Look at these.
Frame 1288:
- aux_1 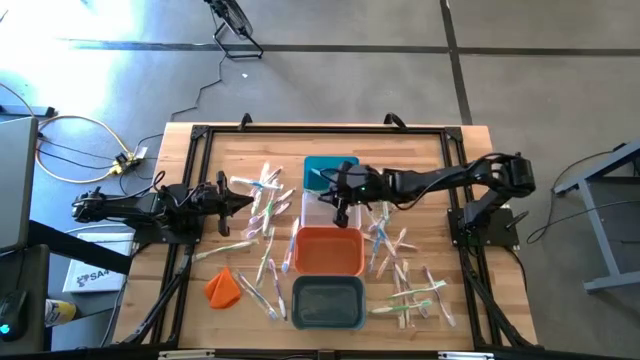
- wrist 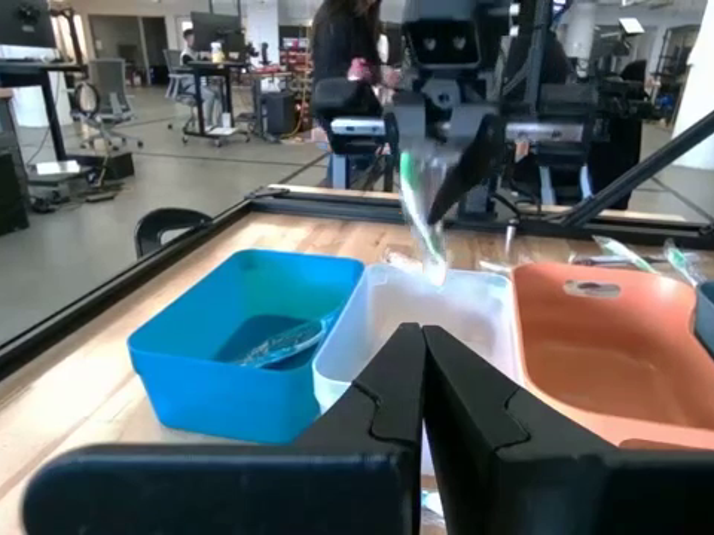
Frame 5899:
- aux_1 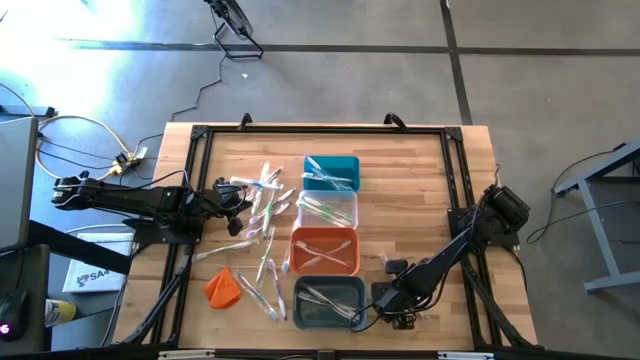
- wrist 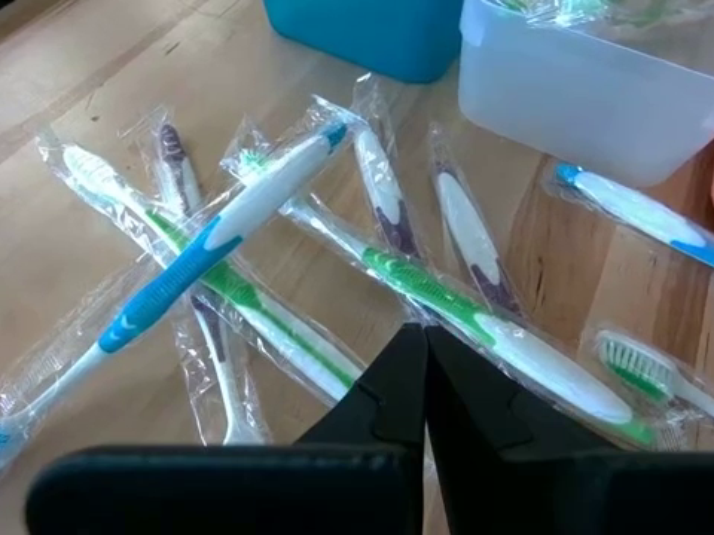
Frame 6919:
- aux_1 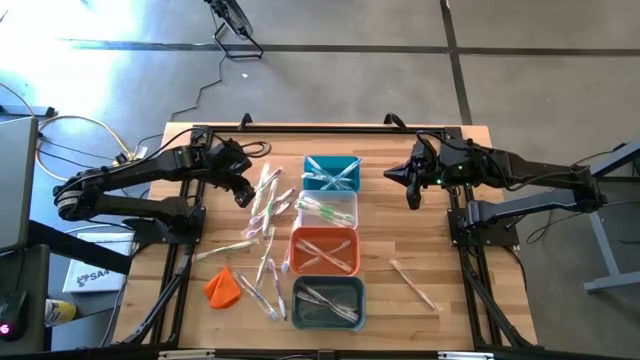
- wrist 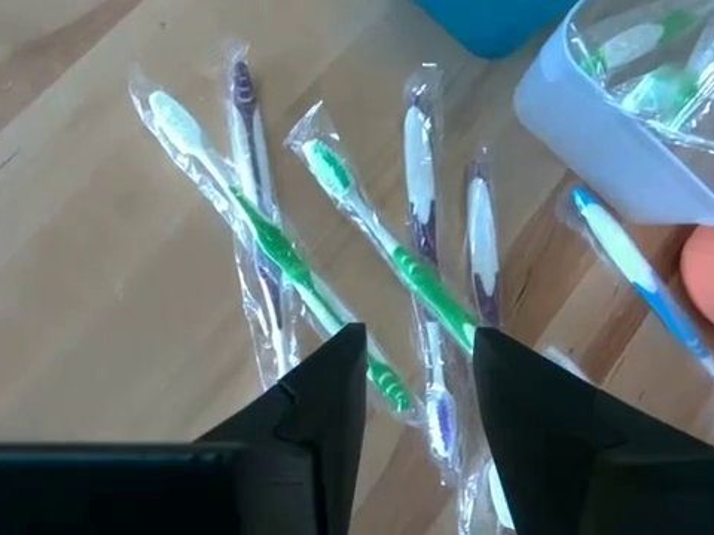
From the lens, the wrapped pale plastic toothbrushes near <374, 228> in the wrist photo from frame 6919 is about 0.23 m away.
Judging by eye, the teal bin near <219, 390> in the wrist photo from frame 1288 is 0.31 m from the camera.
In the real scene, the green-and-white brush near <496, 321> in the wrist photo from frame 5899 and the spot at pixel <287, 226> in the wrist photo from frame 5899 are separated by 0.10 m, point to point.
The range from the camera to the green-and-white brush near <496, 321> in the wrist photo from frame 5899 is 0.17 m.
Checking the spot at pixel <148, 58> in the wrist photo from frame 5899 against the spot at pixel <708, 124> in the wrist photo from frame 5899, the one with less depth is the spot at pixel <708, 124> in the wrist photo from frame 5899.
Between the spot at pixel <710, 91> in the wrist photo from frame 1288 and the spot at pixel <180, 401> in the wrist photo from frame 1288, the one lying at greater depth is the spot at pixel <710, 91> in the wrist photo from frame 1288.
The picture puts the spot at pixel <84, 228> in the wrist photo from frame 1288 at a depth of 3.24 m.
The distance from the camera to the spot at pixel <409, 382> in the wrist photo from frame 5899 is 0.08 m.
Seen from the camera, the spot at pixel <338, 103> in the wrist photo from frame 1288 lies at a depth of 0.32 m.
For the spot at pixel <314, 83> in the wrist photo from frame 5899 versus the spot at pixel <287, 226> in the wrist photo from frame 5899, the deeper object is the spot at pixel <314, 83> in the wrist photo from frame 5899.
